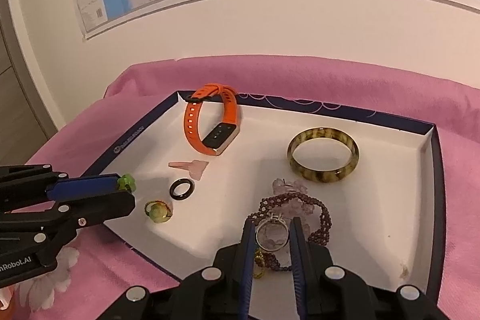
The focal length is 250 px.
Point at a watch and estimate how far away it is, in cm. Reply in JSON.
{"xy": [225, 130], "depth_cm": 24.5}
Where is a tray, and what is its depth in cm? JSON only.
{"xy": [388, 208], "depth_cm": 16.5}
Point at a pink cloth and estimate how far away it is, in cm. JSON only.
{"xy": [475, 120], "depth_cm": 20.7}
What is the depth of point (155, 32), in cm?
36.2
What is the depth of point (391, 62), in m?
0.246
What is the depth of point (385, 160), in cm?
19.8
